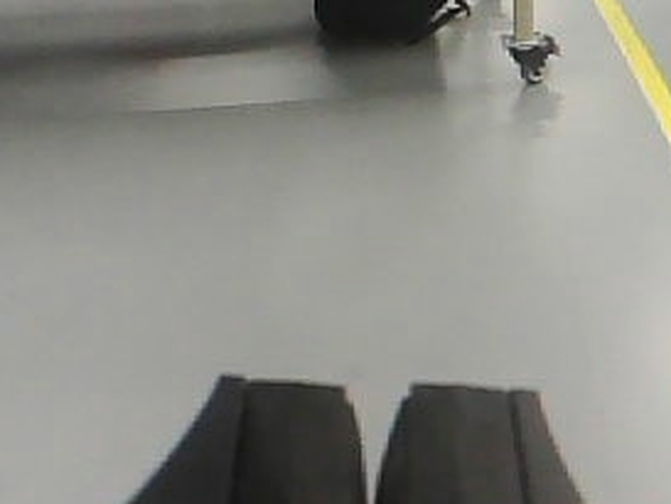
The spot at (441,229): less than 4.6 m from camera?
Yes.

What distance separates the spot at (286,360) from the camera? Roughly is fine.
Approx. 1.7 m.

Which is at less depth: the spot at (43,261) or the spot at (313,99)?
The spot at (43,261).

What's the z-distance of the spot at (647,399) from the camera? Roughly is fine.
Approx. 1.6 m.

